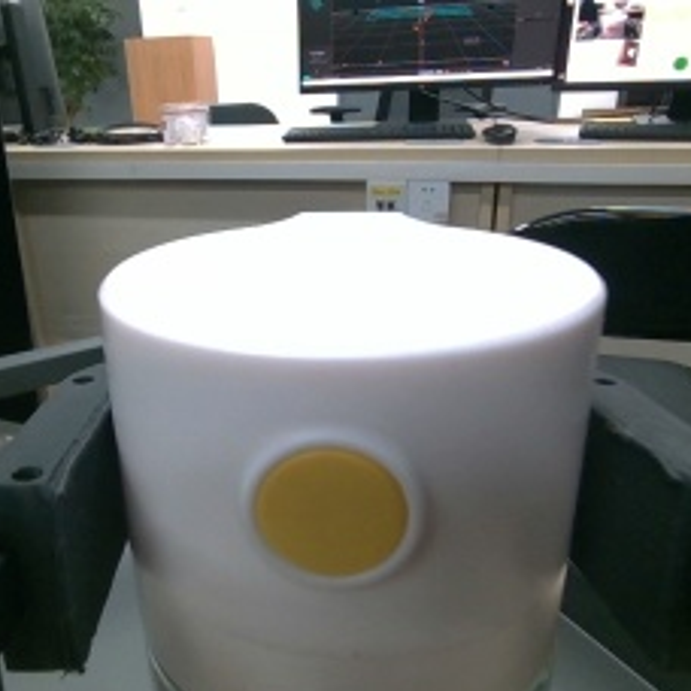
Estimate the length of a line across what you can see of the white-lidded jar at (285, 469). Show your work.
Actual size ≈ 5.2 cm
Edges: (125, 469), (580, 469)
Apparent size = 580 - 125 = 455 px
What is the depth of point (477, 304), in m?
0.067
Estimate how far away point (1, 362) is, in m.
0.349
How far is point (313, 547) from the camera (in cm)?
6.5
